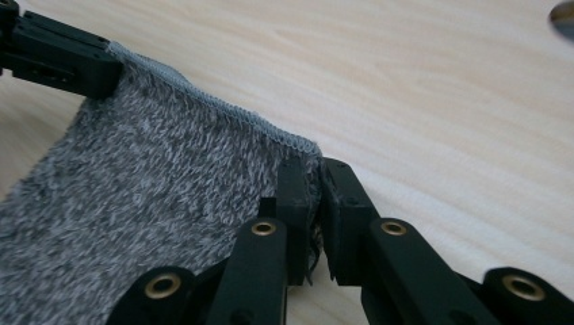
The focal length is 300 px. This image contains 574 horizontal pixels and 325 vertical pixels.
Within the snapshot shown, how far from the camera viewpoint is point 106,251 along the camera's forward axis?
0.118m

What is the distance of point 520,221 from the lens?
0.410ft

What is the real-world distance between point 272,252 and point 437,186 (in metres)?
0.106

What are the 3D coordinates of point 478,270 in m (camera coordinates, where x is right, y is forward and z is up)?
(0.078, 0.118, -0.044)

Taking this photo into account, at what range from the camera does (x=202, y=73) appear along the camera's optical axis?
0.634 feet

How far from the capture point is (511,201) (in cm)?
13.0

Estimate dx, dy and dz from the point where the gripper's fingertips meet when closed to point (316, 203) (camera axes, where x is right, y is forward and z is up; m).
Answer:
(0.001, -0.019, -0.007)

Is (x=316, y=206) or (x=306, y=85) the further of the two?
(x=306, y=85)

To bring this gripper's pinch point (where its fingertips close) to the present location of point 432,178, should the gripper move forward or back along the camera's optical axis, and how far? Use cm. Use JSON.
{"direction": "forward", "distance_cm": 2.7}

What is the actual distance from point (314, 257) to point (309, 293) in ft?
0.071

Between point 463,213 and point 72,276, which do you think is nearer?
point 72,276

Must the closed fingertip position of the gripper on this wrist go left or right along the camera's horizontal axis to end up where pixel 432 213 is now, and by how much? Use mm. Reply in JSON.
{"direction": "right", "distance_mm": 57}

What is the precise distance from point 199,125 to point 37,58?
0.246 ft

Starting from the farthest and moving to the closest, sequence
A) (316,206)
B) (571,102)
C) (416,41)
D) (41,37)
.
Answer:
1. (416,41)
2. (571,102)
3. (41,37)
4. (316,206)

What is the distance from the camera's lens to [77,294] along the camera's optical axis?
103 millimetres

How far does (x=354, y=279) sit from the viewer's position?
0.257 feet

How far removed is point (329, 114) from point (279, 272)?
12.2 centimetres

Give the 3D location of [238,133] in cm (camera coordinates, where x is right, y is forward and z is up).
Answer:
(-2.1, 13.1, 1.3)

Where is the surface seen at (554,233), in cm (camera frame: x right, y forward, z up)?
(11.1, 12.1, -3.0)

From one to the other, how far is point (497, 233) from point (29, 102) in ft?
0.941

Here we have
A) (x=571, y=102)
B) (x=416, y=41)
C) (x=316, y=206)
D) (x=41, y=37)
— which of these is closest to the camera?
(x=316, y=206)

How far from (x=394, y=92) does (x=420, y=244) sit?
122mm

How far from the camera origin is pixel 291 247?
74 mm

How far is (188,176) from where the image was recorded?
0.137 m

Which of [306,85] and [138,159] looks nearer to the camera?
[138,159]

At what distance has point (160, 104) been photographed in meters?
0.149

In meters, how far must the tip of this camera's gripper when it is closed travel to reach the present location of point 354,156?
0.047
